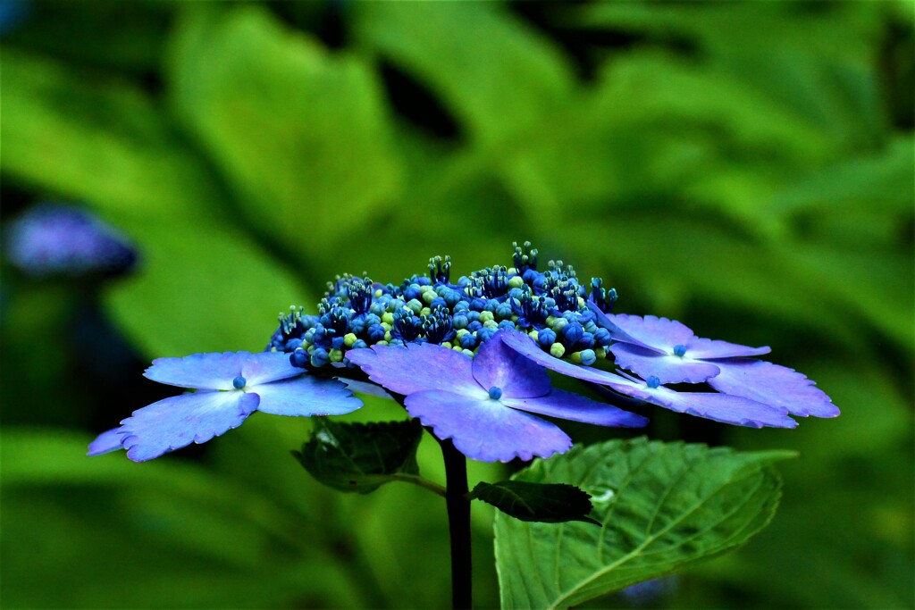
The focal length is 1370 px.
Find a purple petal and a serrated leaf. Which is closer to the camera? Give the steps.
Purple petal: pixel (714, 407), depth ~ 21.6 cm
Serrated leaf: pixel (361, 454), depth ~ 24.1 cm
Depths: 21.6 < 24.1
Answer: purple petal
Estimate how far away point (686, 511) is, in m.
0.266
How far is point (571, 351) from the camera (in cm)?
23.5
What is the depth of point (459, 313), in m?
0.236
